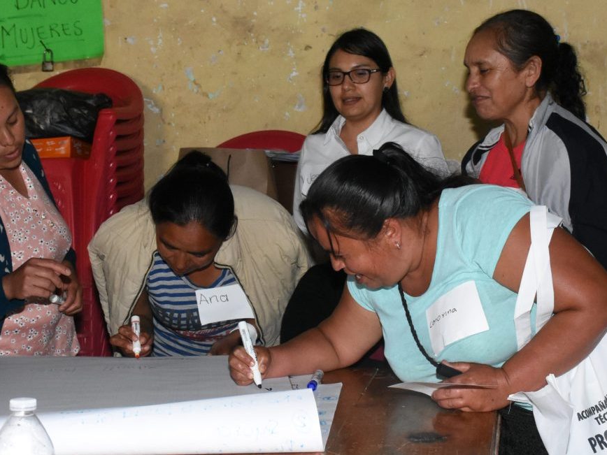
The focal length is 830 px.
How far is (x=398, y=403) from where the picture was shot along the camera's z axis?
6.11ft

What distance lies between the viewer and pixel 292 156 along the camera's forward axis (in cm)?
342

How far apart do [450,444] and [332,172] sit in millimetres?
664

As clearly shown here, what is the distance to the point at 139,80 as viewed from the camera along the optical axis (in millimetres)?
4005

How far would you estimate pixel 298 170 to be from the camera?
10.4 feet

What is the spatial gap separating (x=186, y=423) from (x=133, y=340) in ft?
2.82

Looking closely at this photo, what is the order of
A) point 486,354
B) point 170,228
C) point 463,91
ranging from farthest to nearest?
point 463,91 → point 170,228 → point 486,354

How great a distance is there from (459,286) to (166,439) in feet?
2.43

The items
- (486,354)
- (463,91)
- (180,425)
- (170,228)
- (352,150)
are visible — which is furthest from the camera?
(463,91)

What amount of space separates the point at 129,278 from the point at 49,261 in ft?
1.75

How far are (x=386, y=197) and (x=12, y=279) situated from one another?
3.39 feet

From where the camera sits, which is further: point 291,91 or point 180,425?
point 291,91

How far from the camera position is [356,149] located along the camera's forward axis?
10.1 feet

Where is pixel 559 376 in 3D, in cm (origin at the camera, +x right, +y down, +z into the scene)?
(56, 33, 186)

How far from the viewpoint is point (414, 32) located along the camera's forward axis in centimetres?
372

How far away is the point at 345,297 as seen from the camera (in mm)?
2198

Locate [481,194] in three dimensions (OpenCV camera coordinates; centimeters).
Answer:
(41, -8, 193)

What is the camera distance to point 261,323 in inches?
109

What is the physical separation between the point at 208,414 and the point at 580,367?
83 cm

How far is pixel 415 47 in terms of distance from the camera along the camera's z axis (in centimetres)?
373

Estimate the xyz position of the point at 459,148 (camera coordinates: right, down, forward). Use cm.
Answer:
(70, -36, 379)

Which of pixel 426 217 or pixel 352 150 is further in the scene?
pixel 352 150

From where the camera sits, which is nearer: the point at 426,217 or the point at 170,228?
the point at 426,217
